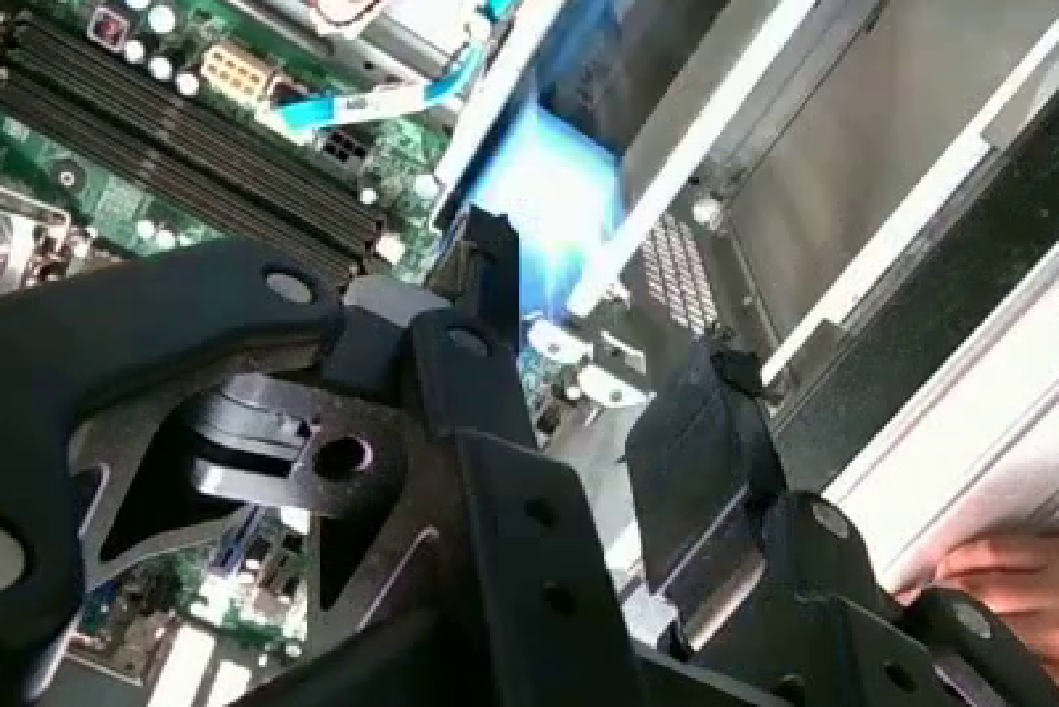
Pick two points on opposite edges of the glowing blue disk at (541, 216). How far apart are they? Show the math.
Physical size ≈ 2.9 cm
Edges: (475, 178), (599, 249)
Apparent size = √((599 - 475)² + (249 - 178)²) = 143 px
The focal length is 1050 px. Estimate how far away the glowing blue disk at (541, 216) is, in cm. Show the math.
Depth = focal length × physical size / apparent size = 1050 × 2.9 / 143 = 21.3 cm
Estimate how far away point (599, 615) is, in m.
0.08
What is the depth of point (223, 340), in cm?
9.5
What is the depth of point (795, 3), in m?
0.20
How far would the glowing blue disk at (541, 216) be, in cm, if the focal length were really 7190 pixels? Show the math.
Depth = focal length × physical size / apparent size = 7190 × 2.9 / 143 = 145.8 cm
